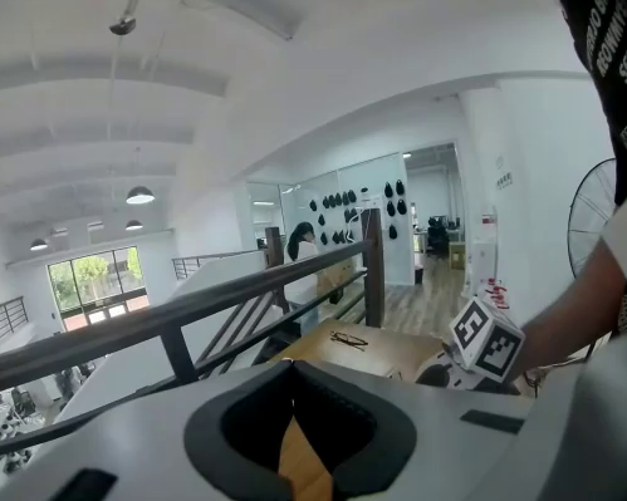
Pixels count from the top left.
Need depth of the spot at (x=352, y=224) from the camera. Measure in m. Around 3.867 metres
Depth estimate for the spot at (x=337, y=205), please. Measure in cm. Around 399.8 centimetres
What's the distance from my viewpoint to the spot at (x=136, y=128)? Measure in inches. Around 94.0 inches
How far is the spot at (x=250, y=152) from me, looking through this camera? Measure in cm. Around 240.6 centimetres
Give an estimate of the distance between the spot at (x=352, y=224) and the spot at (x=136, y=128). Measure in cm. Around 470.4 centimetres
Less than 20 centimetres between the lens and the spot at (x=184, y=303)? No
